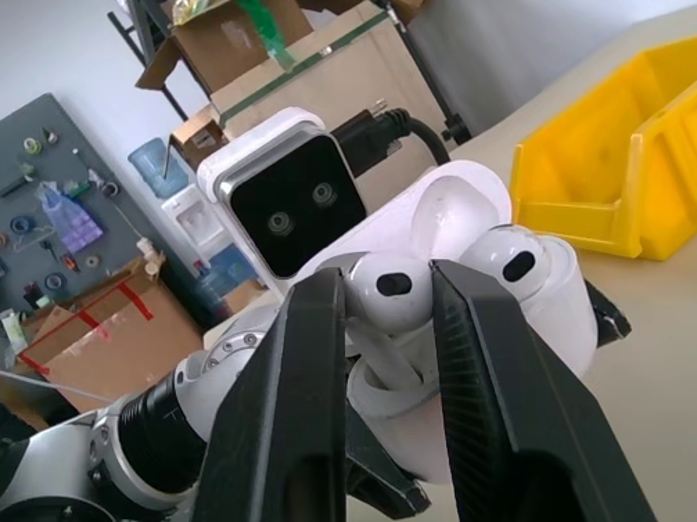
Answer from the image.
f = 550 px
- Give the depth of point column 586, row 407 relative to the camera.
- 63 millimetres.
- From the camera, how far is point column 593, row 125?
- 420 millimetres.
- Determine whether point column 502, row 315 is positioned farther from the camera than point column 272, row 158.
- No.
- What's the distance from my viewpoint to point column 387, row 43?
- 1027 millimetres.
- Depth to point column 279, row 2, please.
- 1035 millimetres.
